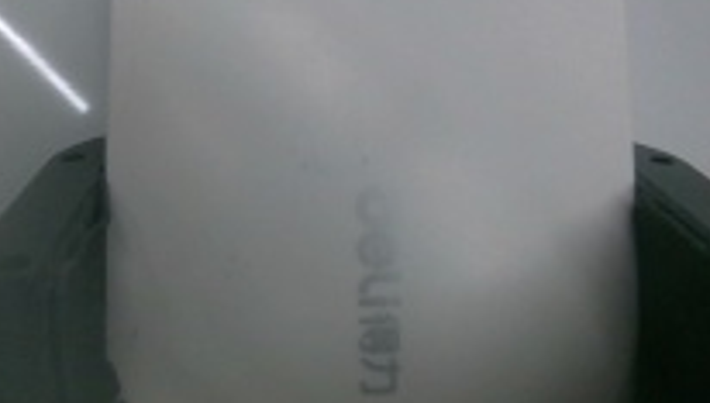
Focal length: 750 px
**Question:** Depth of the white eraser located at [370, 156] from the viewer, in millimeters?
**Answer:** 84 mm.

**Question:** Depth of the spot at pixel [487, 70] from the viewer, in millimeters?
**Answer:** 86 mm.

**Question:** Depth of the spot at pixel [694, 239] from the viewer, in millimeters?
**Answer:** 80 mm.

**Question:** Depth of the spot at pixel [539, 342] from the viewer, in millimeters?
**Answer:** 87 mm.

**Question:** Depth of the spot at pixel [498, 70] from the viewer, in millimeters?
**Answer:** 86 mm.

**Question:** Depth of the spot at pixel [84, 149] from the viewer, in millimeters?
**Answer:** 109 mm.

